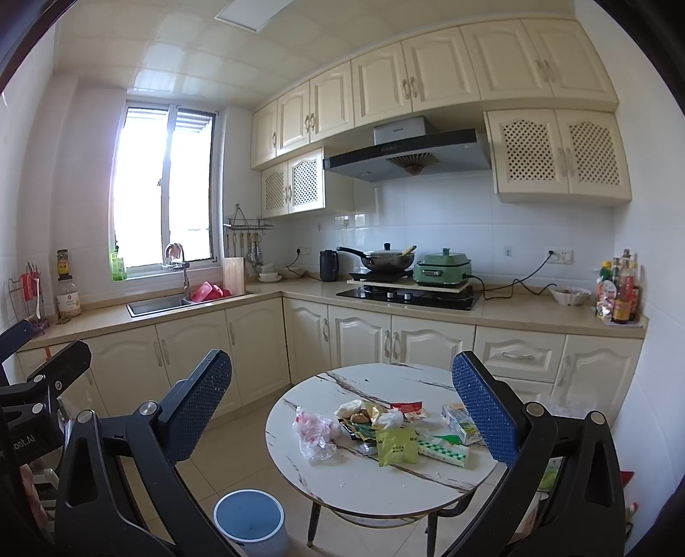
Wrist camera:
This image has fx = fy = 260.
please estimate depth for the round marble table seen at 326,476 397 mm.
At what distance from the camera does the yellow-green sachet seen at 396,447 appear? 437 mm.
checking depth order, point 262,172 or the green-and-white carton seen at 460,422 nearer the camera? The green-and-white carton seen at 460,422.
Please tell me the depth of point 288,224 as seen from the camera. 2573 mm.
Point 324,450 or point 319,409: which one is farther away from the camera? Point 319,409.
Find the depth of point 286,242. 2562 mm.
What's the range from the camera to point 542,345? 836 mm.
